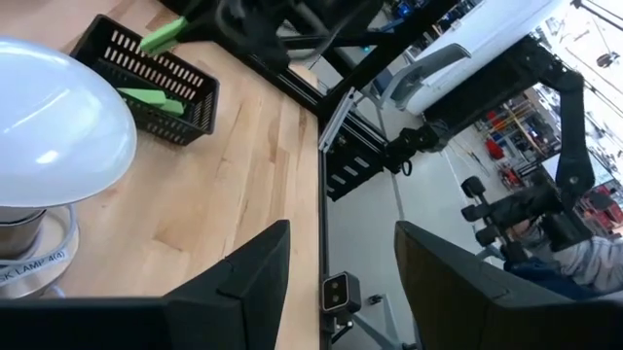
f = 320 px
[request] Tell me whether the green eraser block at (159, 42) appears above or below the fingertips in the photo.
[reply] Above
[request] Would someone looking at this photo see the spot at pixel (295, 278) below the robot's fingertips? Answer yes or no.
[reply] Yes
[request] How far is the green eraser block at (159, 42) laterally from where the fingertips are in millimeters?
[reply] 187 mm left
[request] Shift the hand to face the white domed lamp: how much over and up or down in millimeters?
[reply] 128 mm left; 26 mm up
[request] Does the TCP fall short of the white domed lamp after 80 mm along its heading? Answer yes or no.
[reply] No
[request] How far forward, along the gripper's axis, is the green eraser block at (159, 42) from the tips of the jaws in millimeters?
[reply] 288 mm
